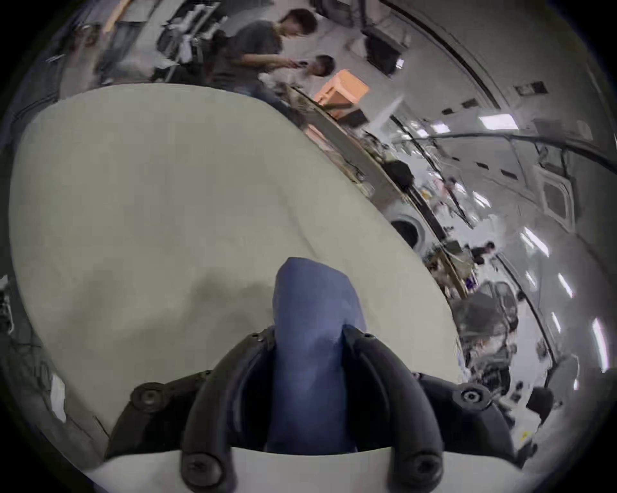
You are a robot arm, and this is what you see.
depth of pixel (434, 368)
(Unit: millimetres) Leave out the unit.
413
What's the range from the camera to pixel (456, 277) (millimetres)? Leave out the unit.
1352
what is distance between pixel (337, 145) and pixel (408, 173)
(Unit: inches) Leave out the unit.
22.4
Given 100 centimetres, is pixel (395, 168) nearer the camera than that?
No.
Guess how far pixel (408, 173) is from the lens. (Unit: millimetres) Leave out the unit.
1179
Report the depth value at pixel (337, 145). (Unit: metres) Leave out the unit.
1.151
